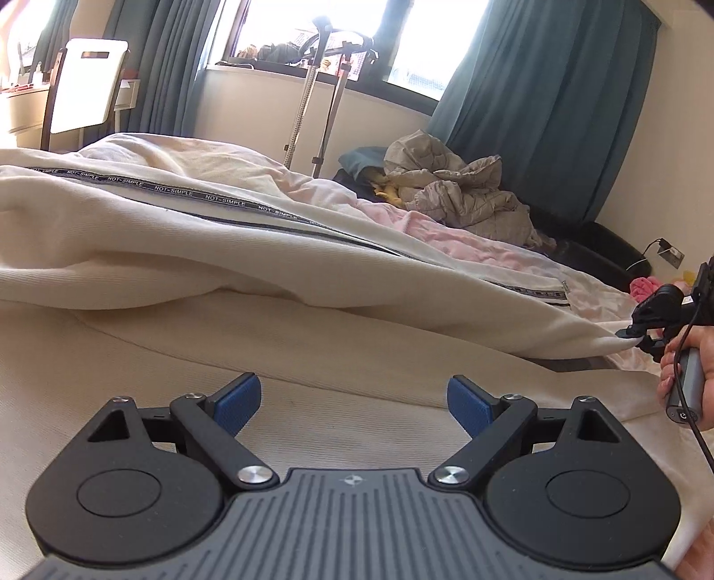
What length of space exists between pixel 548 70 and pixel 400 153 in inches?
39.88

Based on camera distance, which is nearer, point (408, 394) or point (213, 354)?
point (213, 354)

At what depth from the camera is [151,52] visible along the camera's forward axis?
108.3 centimetres

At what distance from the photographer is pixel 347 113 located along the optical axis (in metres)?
1.439

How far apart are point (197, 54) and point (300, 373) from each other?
1662 millimetres

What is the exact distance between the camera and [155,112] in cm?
125.5

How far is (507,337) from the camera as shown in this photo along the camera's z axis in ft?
0.757

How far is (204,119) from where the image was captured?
1.391 metres

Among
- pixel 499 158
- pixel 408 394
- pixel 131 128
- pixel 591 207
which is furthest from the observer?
pixel 591 207

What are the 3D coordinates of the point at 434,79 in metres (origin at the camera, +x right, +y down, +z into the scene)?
(0.426, -1.154, 1.452)

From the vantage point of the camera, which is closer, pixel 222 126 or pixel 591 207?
pixel 222 126

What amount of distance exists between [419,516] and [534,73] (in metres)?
1.894

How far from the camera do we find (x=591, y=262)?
1046 mm

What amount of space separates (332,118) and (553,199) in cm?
132.0

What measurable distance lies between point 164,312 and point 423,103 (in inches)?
66.48

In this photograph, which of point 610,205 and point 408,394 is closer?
point 408,394

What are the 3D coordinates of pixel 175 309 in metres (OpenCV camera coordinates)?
(-0.107, 0.006, 0.181)

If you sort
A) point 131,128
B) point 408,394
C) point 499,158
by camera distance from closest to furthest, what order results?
1. point 408,394
2. point 499,158
3. point 131,128

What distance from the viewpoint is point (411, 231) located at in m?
0.464

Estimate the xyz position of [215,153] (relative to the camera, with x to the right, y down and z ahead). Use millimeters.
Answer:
(-191, -201, 405)

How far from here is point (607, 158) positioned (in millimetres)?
1451

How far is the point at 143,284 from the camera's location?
152 mm

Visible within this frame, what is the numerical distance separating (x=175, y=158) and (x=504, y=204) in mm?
1151
